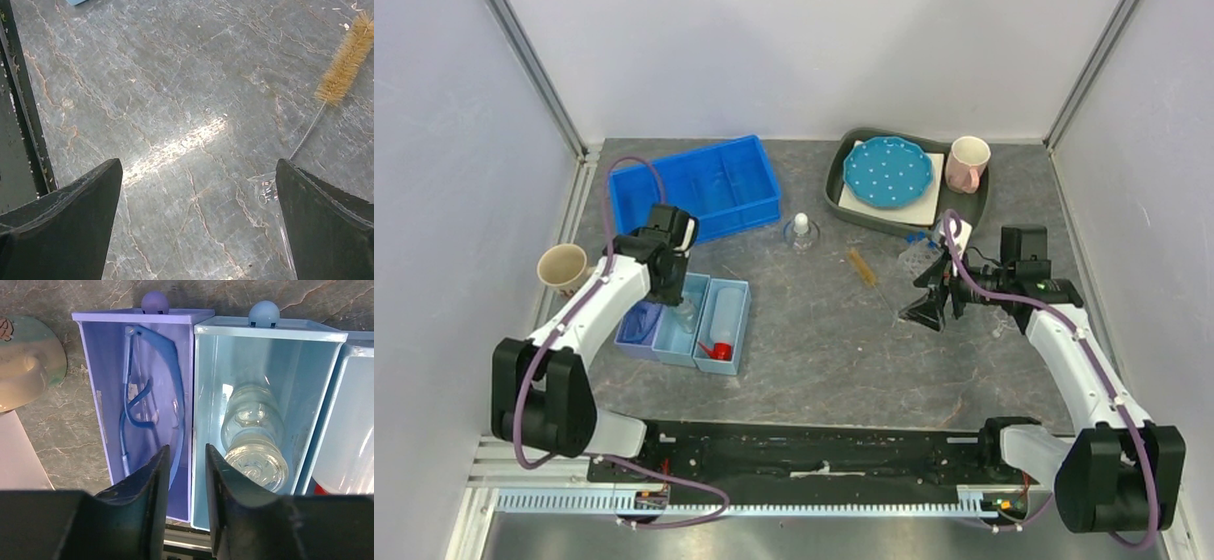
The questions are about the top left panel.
Which is farther away in this picture, the surface at (x=54, y=98) or the amber stick at (x=348, y=59)?
[A] the surface at (x=54, y=98) [B] the amber stick at (x=348, y=59)
A
Depth of the surface at (x=214, y=125) from the viewer?
[A] 31.9cm [B] 47.9cm
A
How far is the surface at (x=180, y=88) from me, looking through this camera?
[A] 33.9cm [B] 47.5cm
A
how about the surface at (x=358, y=127), is it farther than 40cm from the camera
[A] No [B] Yes
A
Is it the surface at (x=103, y=134) or the surface at (x=48, y=228) that's closer to the camera?
[A] the surface at (x=48, y=228) [B] the surface at (x=103, y=134)
A
Give me the depth of the surface at (x=321, y=6).
[A] 31.8cm [B] 16.9cm
A
how far apart the surface at (x=214, y=125) and the amber stick at (x=348, y=59)
[A] 14.1cm [B] 7.1cm
A
